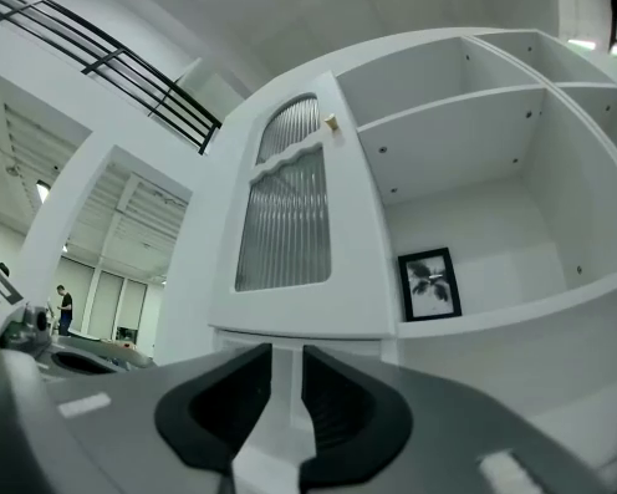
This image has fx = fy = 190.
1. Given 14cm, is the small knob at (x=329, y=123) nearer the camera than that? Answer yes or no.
no
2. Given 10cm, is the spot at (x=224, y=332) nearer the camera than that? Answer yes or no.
no
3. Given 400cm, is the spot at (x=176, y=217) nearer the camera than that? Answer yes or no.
yes
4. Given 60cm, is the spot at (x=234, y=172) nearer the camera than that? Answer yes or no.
no
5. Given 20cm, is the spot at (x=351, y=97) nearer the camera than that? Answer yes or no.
no
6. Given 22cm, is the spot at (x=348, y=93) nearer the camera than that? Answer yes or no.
no
